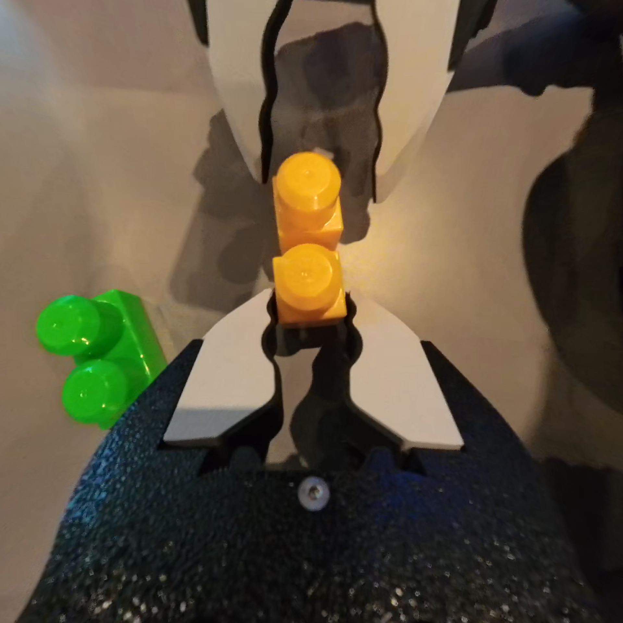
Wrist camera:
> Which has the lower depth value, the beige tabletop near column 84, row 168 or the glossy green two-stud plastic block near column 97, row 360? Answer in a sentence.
Of the beige tabletop near column 84, row 168 and the glossy green two-stud plastic block near column 97, row 360, the camera is closer to the glossy green two-stud plastic block.
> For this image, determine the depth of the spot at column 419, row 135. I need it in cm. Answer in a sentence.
From where the picture was taken, the spot at column 419, row 135 is about 11.1 centimetres away.
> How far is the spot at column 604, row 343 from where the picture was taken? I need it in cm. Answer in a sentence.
From the viewpoint of this photo, the spot at column 604, row 343 is 16.1 centimetres away.
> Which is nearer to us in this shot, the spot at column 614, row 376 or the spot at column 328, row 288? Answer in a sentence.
Out of the spot at column 614, row 376 and the spot at column 328, row 288, closest to the camera is the spot at column 328, row 288.
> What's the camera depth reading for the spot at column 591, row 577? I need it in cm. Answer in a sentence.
The camera is separated from the spot at column 591, row 577 by 14.1 centimetres.
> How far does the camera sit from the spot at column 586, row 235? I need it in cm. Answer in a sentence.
Looking through the camera, the spot at column 586, row 235 is about 17.1 centimetres away.
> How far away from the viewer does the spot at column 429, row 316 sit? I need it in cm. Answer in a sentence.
From the viewpoint of this photo, the spot at column 429, row 316 is 16.0 centimetres away.
